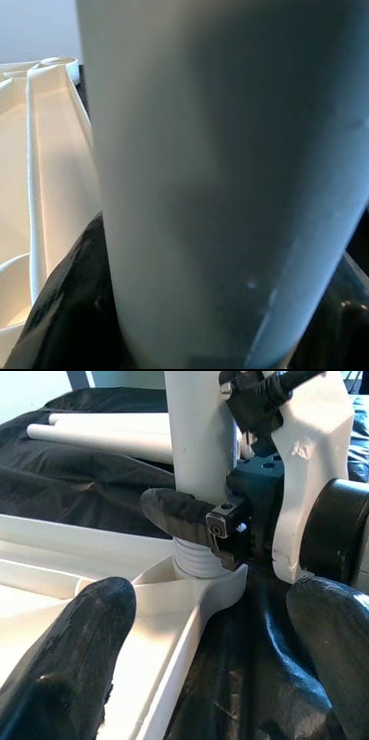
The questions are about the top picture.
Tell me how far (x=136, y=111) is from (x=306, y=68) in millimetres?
25

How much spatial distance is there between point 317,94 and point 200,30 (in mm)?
19

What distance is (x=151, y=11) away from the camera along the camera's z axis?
43mm

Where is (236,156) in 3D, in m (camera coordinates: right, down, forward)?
(0.008, -0.004, 0.048)

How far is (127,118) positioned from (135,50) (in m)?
0.010

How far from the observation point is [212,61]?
0.141 ft

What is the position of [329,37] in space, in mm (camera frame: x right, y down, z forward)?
(19, -19, 41)

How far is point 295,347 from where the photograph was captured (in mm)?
65

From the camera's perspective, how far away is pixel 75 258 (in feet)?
0.210

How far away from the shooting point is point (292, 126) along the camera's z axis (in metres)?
0.046

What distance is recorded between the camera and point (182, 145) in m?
0.049

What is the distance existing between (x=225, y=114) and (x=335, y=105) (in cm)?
1.6

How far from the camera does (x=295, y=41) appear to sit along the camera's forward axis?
0.041m

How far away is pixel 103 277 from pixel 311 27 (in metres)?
0.054

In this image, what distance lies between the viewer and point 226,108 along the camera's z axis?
45 millimetres

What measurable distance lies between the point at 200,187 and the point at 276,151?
13 millimetres

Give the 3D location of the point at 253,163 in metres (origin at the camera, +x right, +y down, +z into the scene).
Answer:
(0.011, -0.003, 0.048)

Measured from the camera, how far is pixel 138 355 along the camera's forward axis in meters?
0.061
